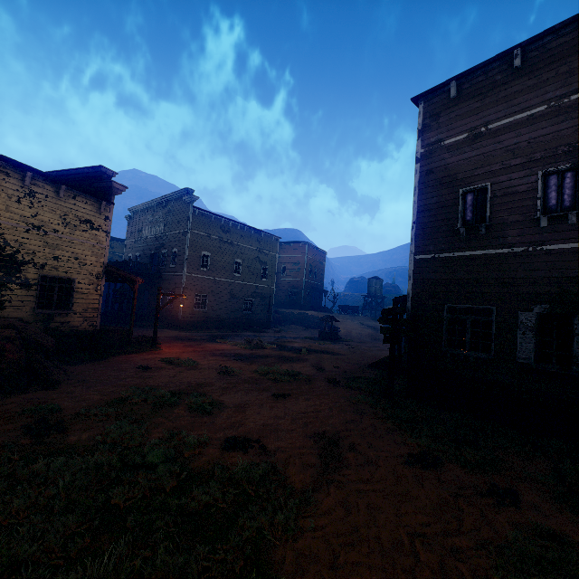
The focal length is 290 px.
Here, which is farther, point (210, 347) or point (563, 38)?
point (210, 347)

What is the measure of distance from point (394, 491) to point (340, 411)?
3.44m

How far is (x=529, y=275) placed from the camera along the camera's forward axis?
316 inches

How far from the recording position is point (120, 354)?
1365 centimetres

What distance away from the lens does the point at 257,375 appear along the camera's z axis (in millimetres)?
11797

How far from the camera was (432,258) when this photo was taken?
33.1ft

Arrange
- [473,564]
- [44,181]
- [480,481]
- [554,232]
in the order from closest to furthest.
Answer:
[473,564] < [480,481] < [554,232] < [44,181]

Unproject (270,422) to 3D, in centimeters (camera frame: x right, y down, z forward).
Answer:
(-46, 331, 723)

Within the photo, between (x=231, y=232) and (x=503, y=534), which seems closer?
(x=503, y=534)

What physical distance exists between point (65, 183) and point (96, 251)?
305 cm

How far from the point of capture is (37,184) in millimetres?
11156

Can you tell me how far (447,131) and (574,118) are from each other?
3369mm

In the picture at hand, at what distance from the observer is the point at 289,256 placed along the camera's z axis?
4881cm

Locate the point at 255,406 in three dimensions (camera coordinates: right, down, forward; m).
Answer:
(-0.97, 3.35, 8.29)

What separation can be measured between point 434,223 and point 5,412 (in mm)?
13125

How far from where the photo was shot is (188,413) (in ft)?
24.1

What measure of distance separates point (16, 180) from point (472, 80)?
16371 millimetres

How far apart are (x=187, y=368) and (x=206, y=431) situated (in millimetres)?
6031

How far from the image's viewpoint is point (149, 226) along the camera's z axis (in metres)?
31.3

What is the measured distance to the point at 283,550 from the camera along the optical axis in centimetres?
341

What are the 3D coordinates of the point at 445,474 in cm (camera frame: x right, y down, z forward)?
(283, 336, 525)

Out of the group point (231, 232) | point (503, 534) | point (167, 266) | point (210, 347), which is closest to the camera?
point (503, 534)

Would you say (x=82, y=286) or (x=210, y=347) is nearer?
(x=82, y=286)
